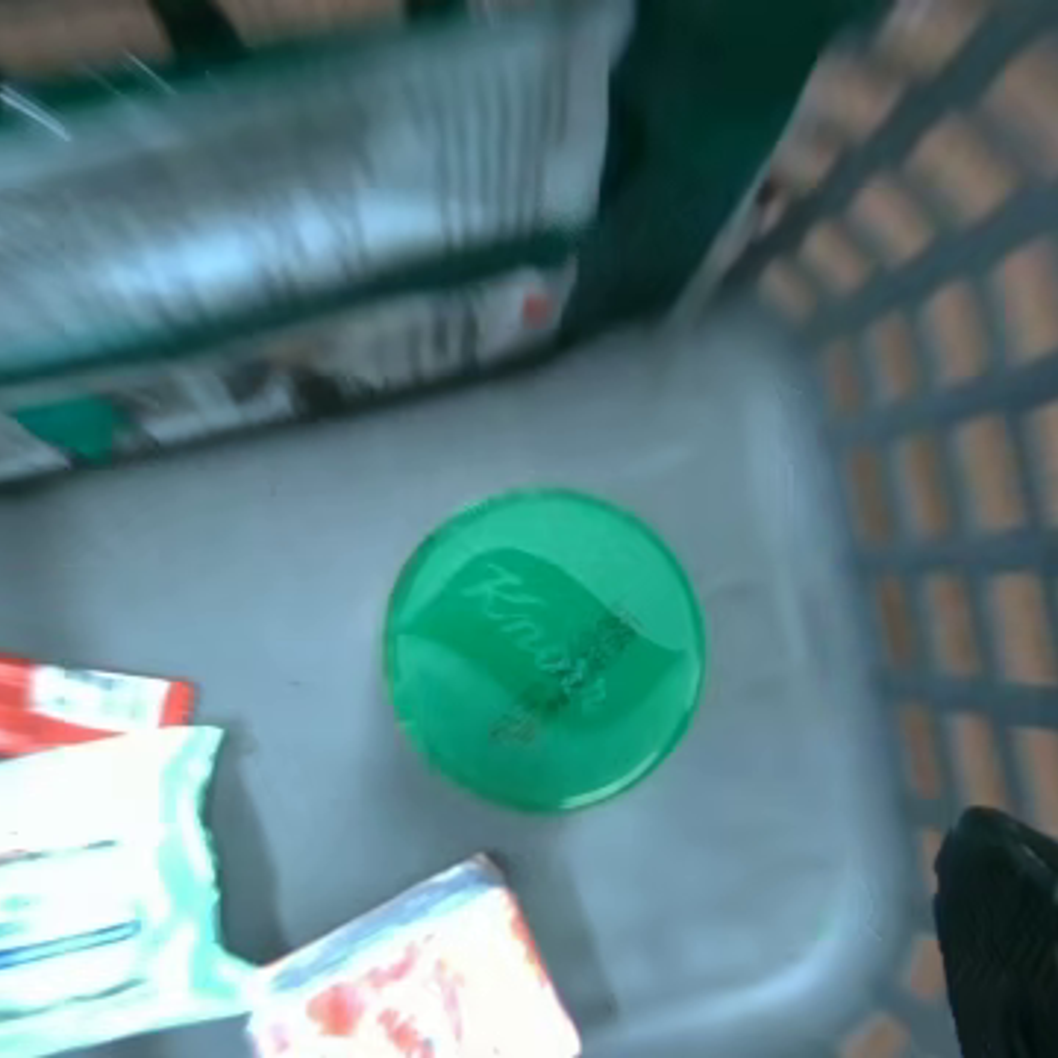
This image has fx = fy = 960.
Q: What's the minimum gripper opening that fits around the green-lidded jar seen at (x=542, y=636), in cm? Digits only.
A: 6.3
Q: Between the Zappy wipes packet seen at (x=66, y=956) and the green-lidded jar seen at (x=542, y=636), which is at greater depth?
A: Zappy wipes packet
